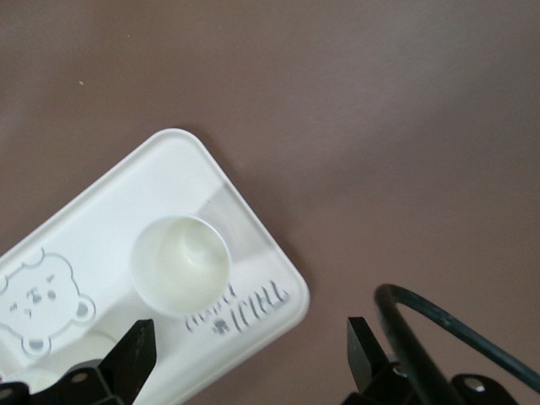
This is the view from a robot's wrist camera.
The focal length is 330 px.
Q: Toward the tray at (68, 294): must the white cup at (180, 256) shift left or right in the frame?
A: left
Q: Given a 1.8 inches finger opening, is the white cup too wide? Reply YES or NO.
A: YES
